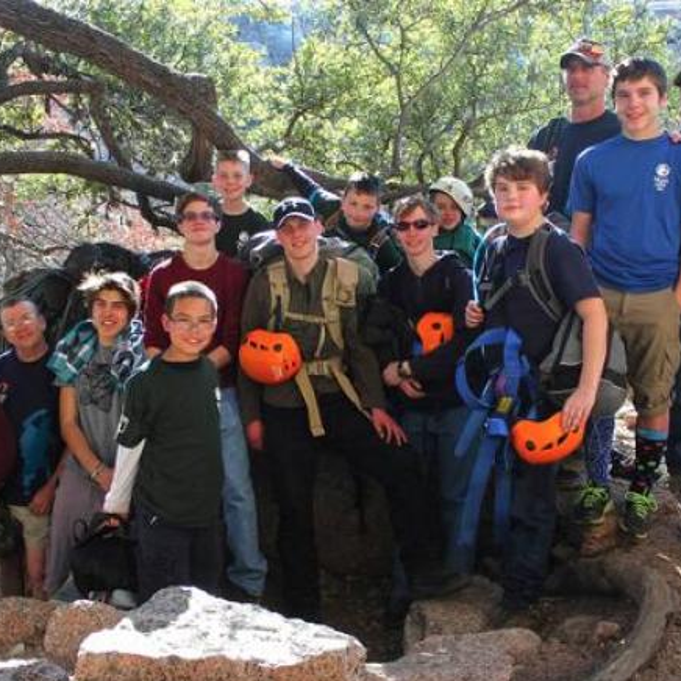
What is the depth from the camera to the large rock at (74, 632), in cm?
337.1
